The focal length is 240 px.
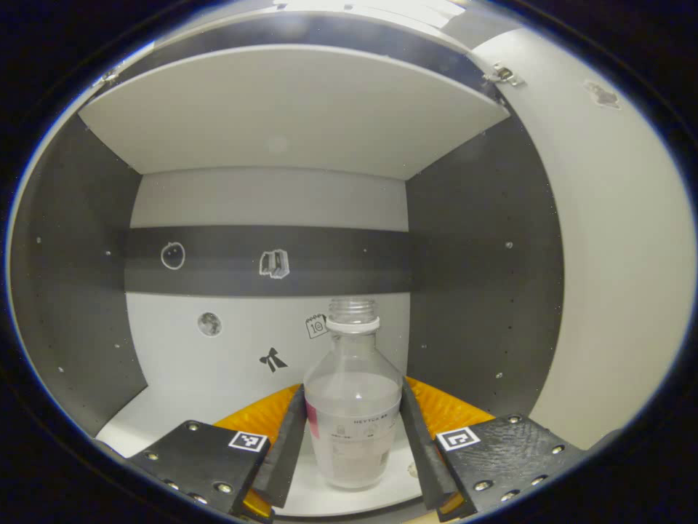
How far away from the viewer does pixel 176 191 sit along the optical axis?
0.290m

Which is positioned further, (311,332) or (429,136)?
(311,332)

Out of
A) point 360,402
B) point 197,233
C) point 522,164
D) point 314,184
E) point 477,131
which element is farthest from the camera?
point 314,184

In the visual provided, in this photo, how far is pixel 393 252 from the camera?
1.280 feet

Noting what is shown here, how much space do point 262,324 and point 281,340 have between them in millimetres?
43

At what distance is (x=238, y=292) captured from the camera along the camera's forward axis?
0.317m

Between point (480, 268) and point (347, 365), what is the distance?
21.0 cm

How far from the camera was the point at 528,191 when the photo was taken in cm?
16.8

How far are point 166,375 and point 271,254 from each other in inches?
12.58

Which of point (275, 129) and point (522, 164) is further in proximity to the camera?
point (275, 129)

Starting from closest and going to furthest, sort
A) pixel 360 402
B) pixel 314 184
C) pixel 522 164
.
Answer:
pixel 360 402 → pixel 522 164 → pixel 314 184

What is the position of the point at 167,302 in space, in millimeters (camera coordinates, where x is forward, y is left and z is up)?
(280, 287, -71)

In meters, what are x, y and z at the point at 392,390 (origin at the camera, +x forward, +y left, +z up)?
(0.109, -0.025, -0.080)

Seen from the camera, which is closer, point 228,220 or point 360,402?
point 360,402

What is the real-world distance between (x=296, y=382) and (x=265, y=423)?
0.288 m

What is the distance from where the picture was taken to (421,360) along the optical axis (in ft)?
1.136

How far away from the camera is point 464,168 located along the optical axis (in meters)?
0.261

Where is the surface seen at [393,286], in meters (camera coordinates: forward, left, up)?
(0.388, -0.076, -0.047)

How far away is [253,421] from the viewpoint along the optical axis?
0.083 m

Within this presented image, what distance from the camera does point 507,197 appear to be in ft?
0.649

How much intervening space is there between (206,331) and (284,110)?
36.4 centimetres

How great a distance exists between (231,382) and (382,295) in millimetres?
310

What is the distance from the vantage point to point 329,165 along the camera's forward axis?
35.1cm
